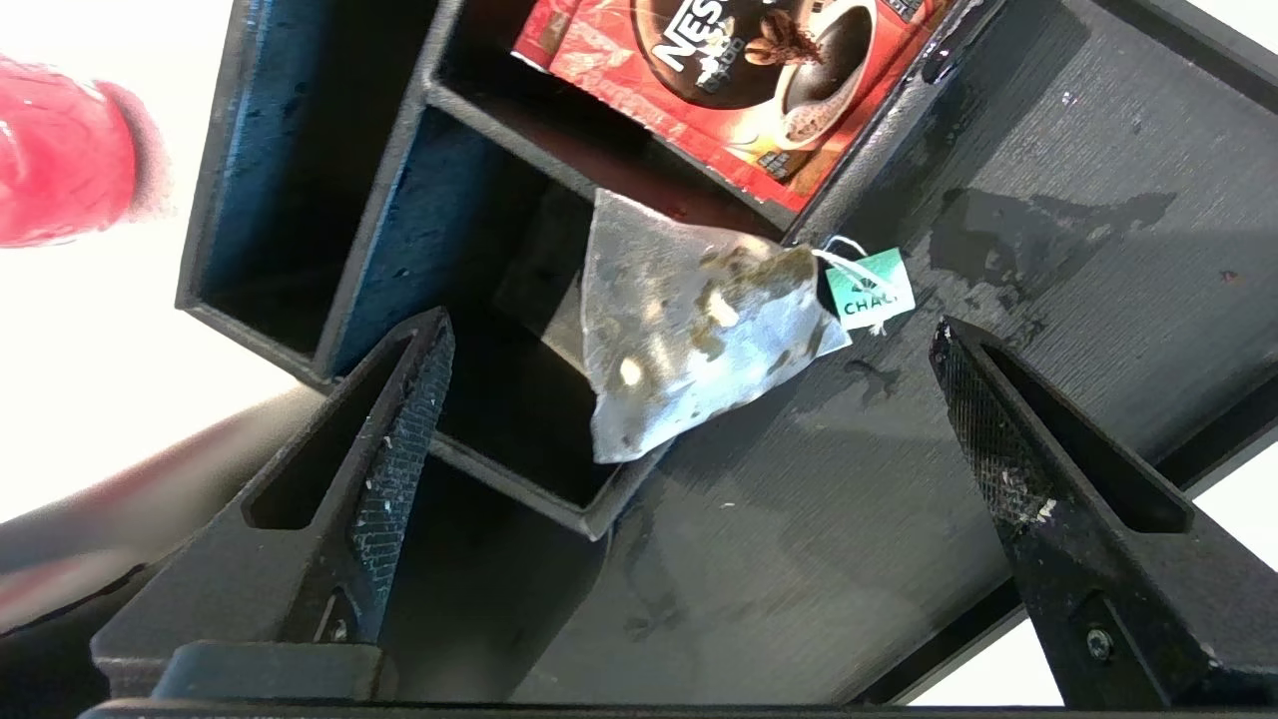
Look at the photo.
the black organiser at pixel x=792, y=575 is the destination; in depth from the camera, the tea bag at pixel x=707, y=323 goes farther
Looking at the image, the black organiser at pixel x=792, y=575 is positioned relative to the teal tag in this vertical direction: down.
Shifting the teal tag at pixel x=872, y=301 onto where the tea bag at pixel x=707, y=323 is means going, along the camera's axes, 54 mm left, 12 mm down and 80 mm back.
